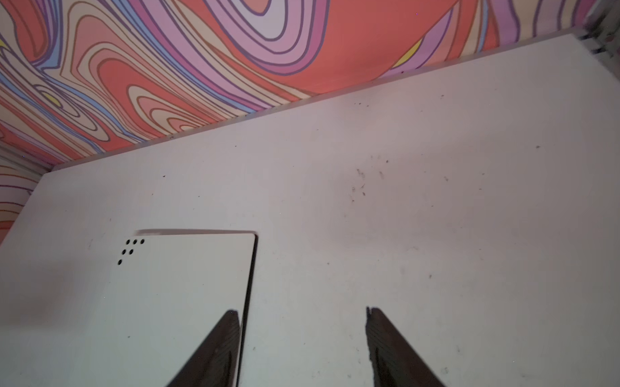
At what distance from the camera does point (457, 345) appear?
1. 211 millimeters 2. 319 millimeters
1
How far is point (183, 105) away from point (457, 345)?
1. 544 millimeters 2. 1067 millimeters
1
depth of point (183, 105)
1. 162 millimeters 2. 447 millimeters 3. 269 millimeters 4. 743 millimeters
2
What's the range from the camera to point (501, 232)?
1. 440 millimeters 2. 240 millimeters
2
Please tell me the depth of point (310, 125) as seen from the camera.
1. 239 millimeters 2. 382 millimeters
2
